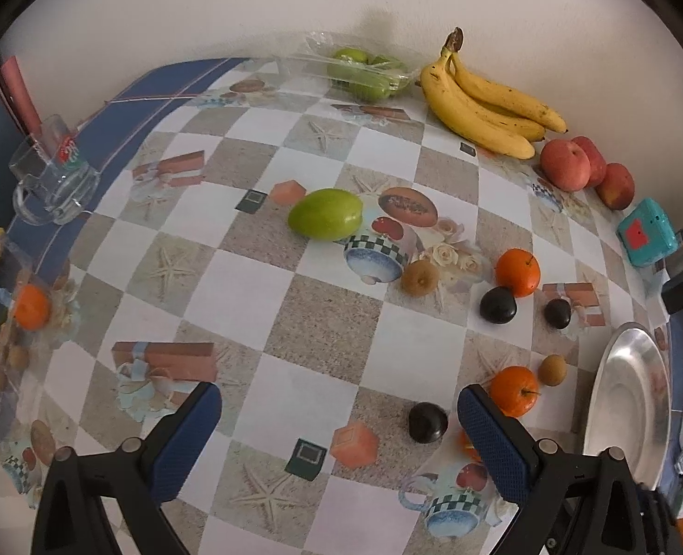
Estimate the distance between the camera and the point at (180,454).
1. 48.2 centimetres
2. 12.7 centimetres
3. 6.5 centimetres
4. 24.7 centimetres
3. 6.5 centimetres
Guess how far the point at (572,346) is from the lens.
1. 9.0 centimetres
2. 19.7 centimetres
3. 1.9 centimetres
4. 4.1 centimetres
2. 19.7 centimetres
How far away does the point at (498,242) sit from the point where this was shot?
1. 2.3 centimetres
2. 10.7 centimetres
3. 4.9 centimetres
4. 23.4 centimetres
4. 23.4 centimetres
